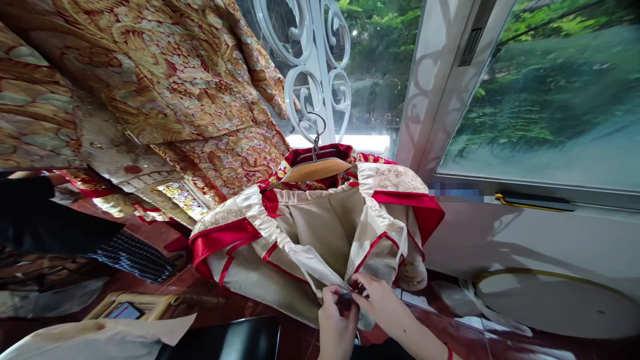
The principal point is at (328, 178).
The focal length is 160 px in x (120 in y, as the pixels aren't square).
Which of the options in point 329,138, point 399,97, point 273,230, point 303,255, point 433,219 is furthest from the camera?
point 399,97

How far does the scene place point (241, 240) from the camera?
0.24 m

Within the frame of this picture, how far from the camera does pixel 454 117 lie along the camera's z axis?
459 millimetres

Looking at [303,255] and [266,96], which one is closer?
[303,255]

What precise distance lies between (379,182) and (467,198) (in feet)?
1.79

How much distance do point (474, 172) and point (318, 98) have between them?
660 millimetres

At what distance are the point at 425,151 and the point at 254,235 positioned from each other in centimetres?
60.6

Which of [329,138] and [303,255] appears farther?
[329,138]

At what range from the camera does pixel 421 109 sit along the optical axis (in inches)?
18.63

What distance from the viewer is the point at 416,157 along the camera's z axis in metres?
0.59

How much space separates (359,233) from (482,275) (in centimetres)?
117.0

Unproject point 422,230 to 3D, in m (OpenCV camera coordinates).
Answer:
(0.277, 0.204, 0.474)

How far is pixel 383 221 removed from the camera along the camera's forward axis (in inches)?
11.19

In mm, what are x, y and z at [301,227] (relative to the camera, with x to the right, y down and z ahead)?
(-60, 142, 349)

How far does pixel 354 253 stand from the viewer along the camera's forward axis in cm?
32.7

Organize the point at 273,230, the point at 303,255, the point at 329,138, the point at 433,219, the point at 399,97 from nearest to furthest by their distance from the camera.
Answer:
the point at 273,230, the point at 303,255, the point at 329,138, the point at 433,219, the point at 399,97

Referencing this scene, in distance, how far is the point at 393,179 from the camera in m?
0.33

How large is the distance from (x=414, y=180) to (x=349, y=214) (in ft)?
0.61

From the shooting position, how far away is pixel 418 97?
0.45 m

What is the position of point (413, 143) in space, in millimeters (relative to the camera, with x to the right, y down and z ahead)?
(294, -164, 561)

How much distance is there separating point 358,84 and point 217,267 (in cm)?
68.4

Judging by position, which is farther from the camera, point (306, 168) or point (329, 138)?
point (329, 138)

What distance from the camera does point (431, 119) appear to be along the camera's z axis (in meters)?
0.48
